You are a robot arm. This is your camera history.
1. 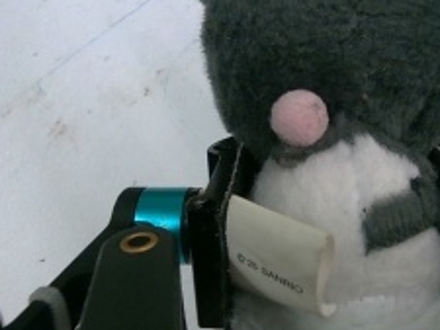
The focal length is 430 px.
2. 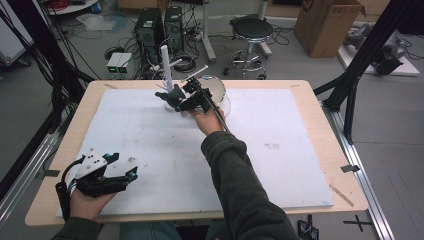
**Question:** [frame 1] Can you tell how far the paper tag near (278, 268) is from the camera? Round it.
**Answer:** 7 centimetres.

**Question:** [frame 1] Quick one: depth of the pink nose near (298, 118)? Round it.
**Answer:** 7 centimetres.

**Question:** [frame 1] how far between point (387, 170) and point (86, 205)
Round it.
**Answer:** 19 centimetres.

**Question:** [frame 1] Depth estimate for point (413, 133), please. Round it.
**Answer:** 7 centimetres.

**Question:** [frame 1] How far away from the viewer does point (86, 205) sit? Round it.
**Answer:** 24 centimetres.

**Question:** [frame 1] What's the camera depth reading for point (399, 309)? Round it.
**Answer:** 7 centimetres.

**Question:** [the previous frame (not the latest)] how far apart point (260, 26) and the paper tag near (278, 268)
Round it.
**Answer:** 4 centimetres.

